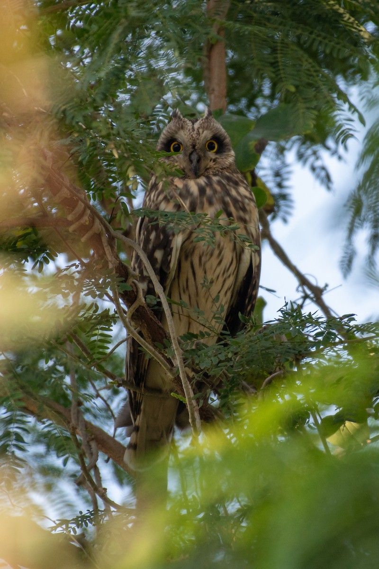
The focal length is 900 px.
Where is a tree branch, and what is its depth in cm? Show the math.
Position in the image: (292, 267)
Edges: (259, 210), (330, 317)
Size in the image = √((330 - 259)² + (317 - 210)²) = 128 px
True size ≈ 14.9 cm
Distance from the camera = focal length · true size / size in the image = 900 · 14.9 / 128 = 104.8 cm
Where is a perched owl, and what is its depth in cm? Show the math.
Position in the image: (191, 265)
Edges: (143, 467), (208, 109)
Size in the image = √((208 - 143)² + (467 - 109)²) = 364 px
True size ≈ 39.1 cm
Distance from the camera = focal length · true size / size in the image = 900 · 39.1 / 364 = 96.7 cm
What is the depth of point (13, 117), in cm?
67.6
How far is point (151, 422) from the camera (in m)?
0.966
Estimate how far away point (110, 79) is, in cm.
71.6
